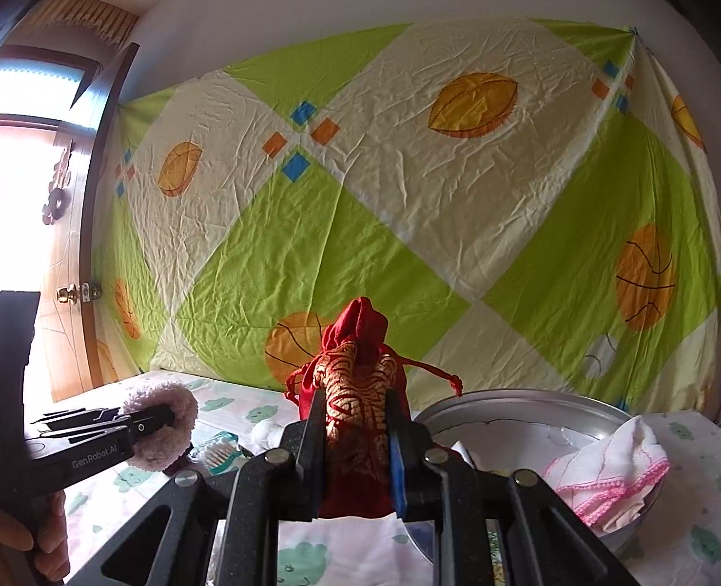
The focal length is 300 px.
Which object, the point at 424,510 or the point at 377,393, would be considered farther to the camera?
the point at 377,393

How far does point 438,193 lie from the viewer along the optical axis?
1.251 feet

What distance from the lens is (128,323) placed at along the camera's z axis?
638mm

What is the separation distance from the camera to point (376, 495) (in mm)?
79

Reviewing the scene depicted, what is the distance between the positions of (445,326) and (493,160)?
0.809 feet

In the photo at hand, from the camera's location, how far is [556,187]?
333mm

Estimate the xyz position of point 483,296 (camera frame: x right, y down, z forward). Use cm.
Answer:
(16.8, 0.3, 38.6)

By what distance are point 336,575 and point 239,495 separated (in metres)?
0.177

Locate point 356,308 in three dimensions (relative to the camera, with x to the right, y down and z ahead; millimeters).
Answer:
(-2, 8, 157)

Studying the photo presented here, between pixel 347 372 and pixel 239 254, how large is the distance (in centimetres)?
41.7

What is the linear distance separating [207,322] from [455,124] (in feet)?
1.763

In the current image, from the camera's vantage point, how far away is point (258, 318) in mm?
471

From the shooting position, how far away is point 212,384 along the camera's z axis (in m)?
0.539

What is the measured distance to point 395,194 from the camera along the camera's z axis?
1.301 ft

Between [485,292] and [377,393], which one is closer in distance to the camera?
[377,393]

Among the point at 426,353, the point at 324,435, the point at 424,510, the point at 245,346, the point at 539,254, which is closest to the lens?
the point at 424,510

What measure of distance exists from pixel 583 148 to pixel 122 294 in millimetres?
1040

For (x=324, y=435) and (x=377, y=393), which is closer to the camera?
(x=324, y=435)

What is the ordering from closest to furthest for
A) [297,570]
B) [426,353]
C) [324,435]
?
[324,435], [297,570], [426,353]

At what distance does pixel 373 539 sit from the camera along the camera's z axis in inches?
7.20

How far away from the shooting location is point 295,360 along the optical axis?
1.540ft

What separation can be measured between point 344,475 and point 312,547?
0.566 feet

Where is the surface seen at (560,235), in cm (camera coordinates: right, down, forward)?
(28.0, -8.8, 34.8)
